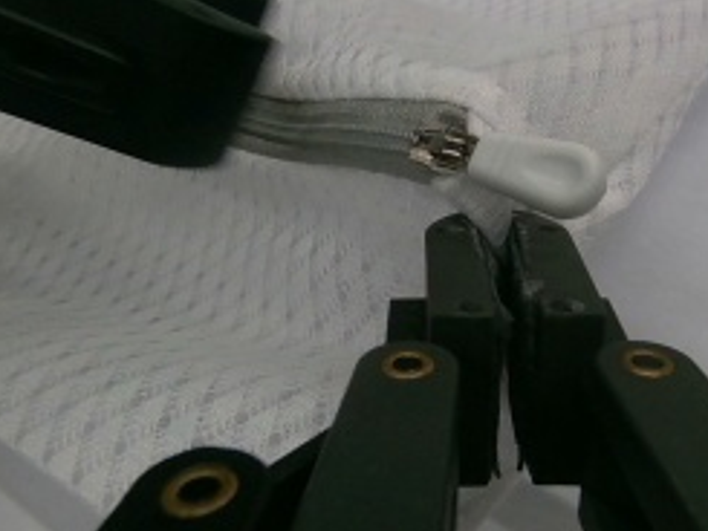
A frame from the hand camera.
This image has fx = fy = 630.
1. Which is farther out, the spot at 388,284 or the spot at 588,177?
Probably the spot at 388,284.
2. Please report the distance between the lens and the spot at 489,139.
The camera is 0.114 m from the spot at 489,139.
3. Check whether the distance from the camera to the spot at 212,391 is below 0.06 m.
no
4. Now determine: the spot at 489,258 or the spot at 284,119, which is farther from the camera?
The more distant is the spot at 284,119.
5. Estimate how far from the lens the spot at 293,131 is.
About 0.157 m from the camera.
